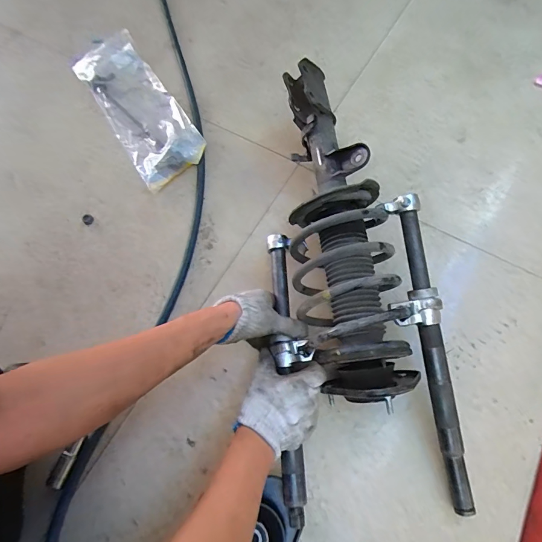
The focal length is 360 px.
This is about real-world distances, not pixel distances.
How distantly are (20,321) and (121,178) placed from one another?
12.71 inches

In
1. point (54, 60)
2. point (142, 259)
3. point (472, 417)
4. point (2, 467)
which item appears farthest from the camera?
point (54, 60)

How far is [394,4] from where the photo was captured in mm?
911

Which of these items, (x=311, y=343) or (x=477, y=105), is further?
(x=477, y=105)

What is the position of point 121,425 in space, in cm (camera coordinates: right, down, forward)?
(-23.9, 24.7, 57.9)

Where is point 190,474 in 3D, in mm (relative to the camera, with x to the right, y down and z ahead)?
(-122, 308, 550)

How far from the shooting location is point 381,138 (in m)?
0.753

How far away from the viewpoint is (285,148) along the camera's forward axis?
767 mm

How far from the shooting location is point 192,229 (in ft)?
2.310

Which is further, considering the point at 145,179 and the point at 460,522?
the point at 145,179

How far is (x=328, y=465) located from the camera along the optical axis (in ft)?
1.799

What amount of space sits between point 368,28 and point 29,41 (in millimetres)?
815

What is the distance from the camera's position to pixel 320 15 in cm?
90.4

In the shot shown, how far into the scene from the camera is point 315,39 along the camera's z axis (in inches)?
34.92

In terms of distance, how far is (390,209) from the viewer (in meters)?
0.549

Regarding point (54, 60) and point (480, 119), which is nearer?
point (480, 119)

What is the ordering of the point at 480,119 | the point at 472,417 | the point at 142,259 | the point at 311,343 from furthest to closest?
the point at 480,119, the point at 142,259, the point at 472,417, the point at 311,343

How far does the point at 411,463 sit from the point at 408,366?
0.141m

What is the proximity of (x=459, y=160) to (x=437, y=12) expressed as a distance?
1.451ft

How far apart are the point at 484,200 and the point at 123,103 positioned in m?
0.782

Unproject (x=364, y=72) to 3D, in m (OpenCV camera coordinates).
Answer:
(0.214, -0.453, 0.828)

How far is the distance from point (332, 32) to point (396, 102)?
0.277m

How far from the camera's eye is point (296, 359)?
53.0cm
